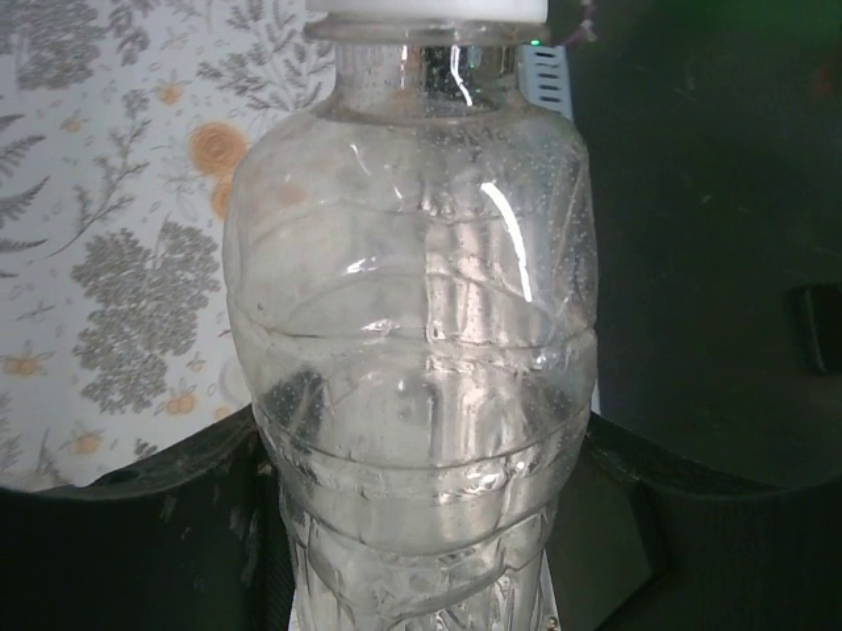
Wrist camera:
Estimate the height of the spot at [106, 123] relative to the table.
0.0 in.
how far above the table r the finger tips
8.4 in.
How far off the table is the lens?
14.2 in.
